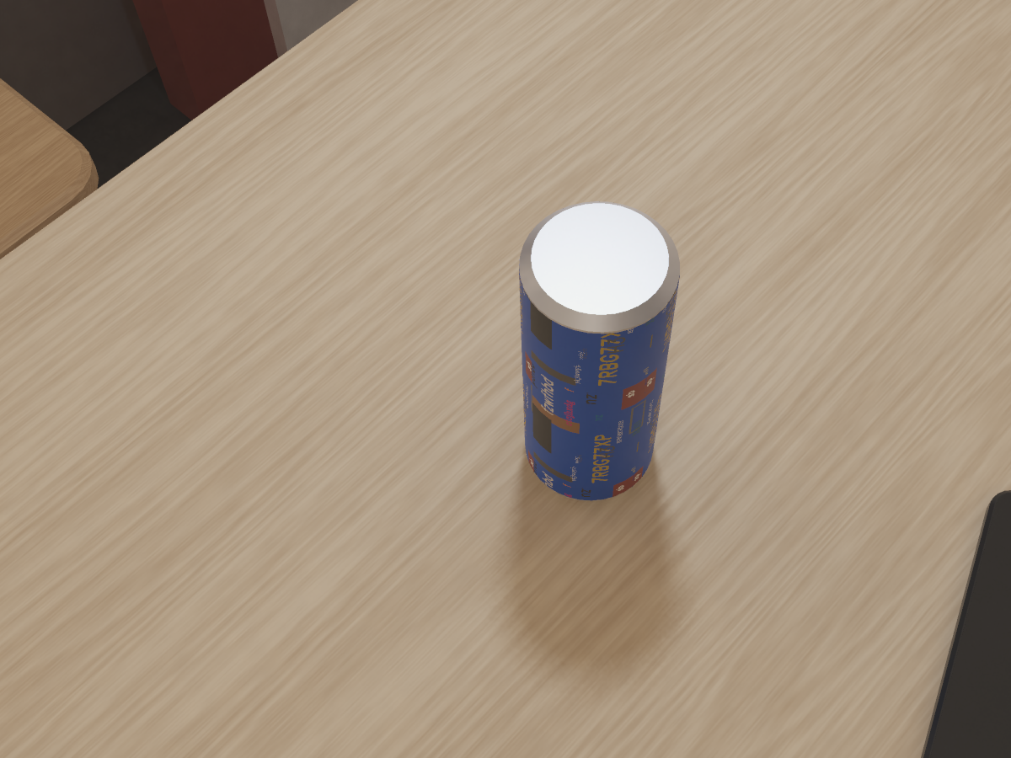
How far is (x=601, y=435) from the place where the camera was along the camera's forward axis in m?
0.465

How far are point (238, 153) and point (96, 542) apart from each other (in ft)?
0.681

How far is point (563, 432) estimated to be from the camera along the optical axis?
0.469m

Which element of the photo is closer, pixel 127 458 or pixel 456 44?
pixel 127 458

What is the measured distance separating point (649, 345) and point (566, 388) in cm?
3.5

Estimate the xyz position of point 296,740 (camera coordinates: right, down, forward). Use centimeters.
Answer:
(-7.8, 13.4, 47.2)

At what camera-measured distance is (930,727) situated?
0.463m

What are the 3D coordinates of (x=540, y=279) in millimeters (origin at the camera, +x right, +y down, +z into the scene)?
(11, -32, 412)

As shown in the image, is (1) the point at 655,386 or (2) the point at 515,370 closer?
(1) the point at 655,386

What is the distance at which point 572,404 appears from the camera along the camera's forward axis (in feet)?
1.472

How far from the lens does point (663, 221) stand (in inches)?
23.23

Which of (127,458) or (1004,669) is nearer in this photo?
(1004,669)

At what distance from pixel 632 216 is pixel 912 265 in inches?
8.09

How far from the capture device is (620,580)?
0.500 m

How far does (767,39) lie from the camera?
648 mm

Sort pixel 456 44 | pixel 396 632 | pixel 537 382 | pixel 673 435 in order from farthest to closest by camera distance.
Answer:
pixel 456 44 > pixel 673 435 > pixel 396 632 > pixel 537 382

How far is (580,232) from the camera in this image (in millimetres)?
421

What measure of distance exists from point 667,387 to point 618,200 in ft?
0.341

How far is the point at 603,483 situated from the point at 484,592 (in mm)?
64

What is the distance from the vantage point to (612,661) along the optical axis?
48.4cm

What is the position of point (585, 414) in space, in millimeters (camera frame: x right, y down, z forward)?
(28, 13, 453)

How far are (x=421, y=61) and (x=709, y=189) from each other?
6.43 inches

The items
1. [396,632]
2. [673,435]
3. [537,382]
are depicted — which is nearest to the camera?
[537,382]
